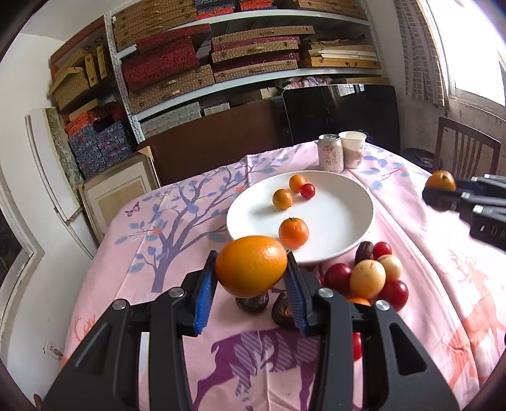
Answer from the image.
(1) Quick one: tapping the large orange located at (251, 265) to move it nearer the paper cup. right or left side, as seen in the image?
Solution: left
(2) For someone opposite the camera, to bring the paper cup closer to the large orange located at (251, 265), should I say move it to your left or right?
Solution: right
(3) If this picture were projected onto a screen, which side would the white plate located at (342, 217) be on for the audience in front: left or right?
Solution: right
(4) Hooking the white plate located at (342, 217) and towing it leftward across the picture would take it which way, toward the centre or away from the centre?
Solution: toward the centre
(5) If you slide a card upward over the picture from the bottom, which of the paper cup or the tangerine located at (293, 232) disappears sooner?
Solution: the tangerine
